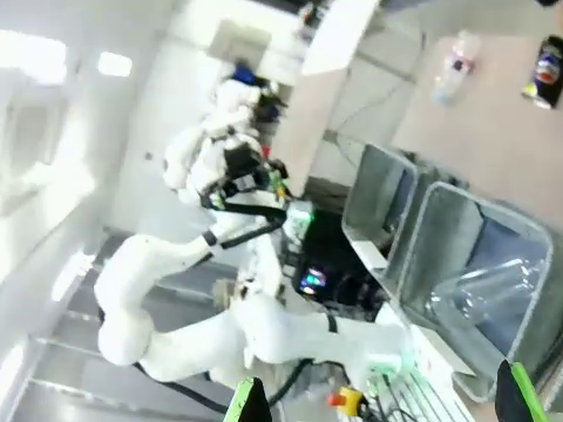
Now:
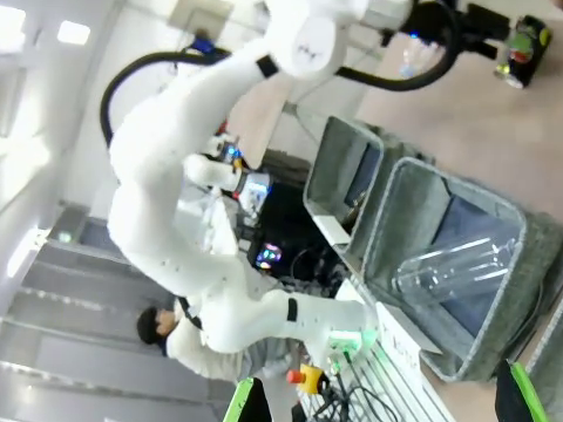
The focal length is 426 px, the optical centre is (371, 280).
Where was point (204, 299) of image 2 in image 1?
[243, 322]
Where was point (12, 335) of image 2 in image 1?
[56, 357]
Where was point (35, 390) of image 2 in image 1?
[78, 410]
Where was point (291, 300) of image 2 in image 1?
[331, 324]
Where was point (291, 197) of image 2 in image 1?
[333, 224]
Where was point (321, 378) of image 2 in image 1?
[361, 400]
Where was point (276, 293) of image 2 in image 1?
[316, 317]
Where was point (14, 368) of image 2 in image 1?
[57, 388]
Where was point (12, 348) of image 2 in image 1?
[55, 369]
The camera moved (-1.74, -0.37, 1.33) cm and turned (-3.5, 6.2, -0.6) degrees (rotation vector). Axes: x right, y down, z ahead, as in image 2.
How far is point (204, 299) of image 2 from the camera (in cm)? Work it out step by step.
In image 1: (243, 322)
Lens distortion: too large to triangulate
Depth by eye ≈ 87.7 cm
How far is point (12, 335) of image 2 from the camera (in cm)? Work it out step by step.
In image 1: (56, 357)
Lens distortion: too large to triangulate
Depth by eye ≈ 288.8 cm
